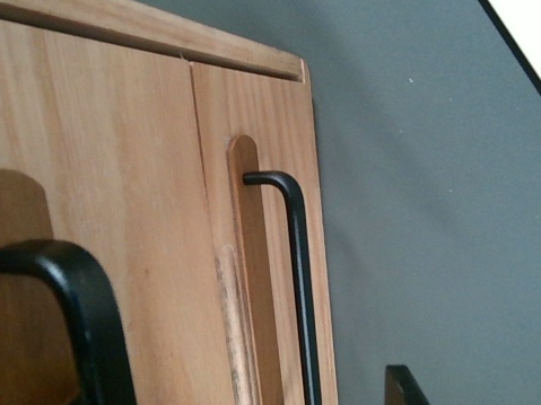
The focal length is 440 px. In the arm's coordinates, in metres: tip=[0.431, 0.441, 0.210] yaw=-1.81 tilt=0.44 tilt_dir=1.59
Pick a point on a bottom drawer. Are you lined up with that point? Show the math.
Bottom drawer: at (252, 122)
Going straight down, the gripper lands at: (386, 225)
Gap right in the picture ≈ -0.063 m
Gap up in the picture ≈ 0.086 m
Picture right, in the arm's axes = (cos(yaw), sin(yaw)) = (cos(-1.81), sin(-1.81)) = (-0.237, -0.972)
Picture up, in the arm's axes = (-sin(yaw), cos(yaw)) = (0.972, -0.237)
Move = gap right * picture right + gap up * picture up = -0.063 * (-0.237, -0.972) + 0.086 * (0.972, -0.237) = (0.099, 0.041) m
Goal = tip + move = (0.431, 0.441) + (0.099, 0.041) = (0.530, 0.482) m
Distance to move = sqrt(0.099^2 + 0.041^2) = 0.107 m
Lined up (within 0.02 m)? 0.107 >= 0.02, so no
